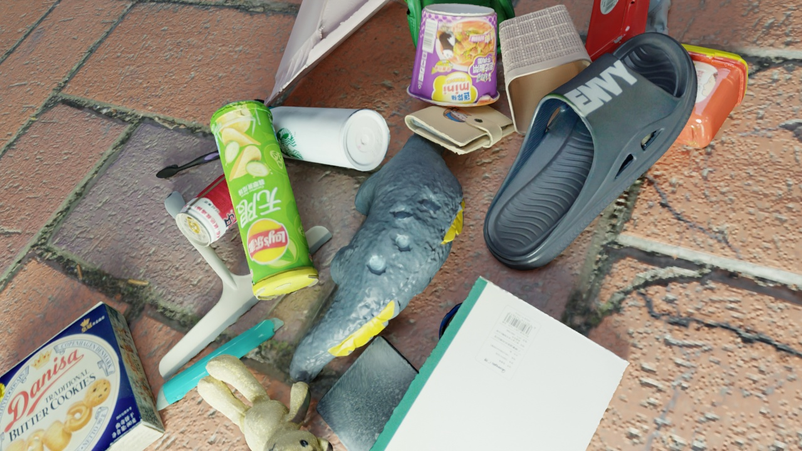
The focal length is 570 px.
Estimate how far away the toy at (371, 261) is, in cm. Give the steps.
Edges: (428, 141), (307, 383)
Physical size parallel to the image plane ≈ 28.4 cm
Size in pixels = √((428 − 307)² + (383 − 141)²) = 271 px
Depth = focal length × physical size ÷ size in pixels = 570 × 28.4 ÷ 271 = 59.7 cm
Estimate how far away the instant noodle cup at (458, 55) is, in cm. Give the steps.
Edges: (452, 3), (452, 106)
Physical size parallel to the image plane ≈ 11.9 cm
Size in pixels = 106 − 3 = 103 px
Depth = focal length × physical size ÷ size in pixels = 570 × 11.9 ÷ 103 = 65.9 cm
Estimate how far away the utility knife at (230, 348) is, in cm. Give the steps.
Edges: (156, 402), (279, 319)
Physical size parallel to the image plane ≈ 16.1 cm
Size in pixels = √((279 − 156)² + (402 − 319)²) = 148 px
Depth = focal length × physical size ÷ size in pixels = 570 × 16.1 ÷ 148 = 62.0 cm
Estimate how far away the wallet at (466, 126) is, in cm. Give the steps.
Edges: (408, 128), (514, 126)
Physical size parallel to the image plane ≈ 11.9 cm
Size in pixels = √((514 − 408)² + (128 − 126)²) = 106 px
Depth = focal length × physical size ÷ size in pixels = 570 × 11.9 ÷ 106 = 64.0 cm
